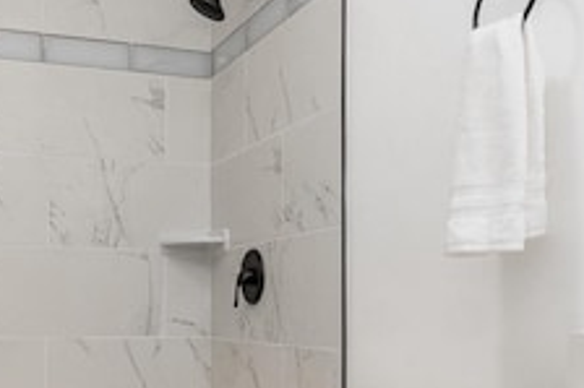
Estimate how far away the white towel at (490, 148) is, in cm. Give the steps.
Opposite edges: (498, 19), (498, 253)
True span ≈ 37.3 cm
Span in pixels = 253 - 19 = 234 px
Focal length ≈ 770 px
Depth = focal length * true span / span in pixels = 770 * 37.3 / 234 = 122.7 cm
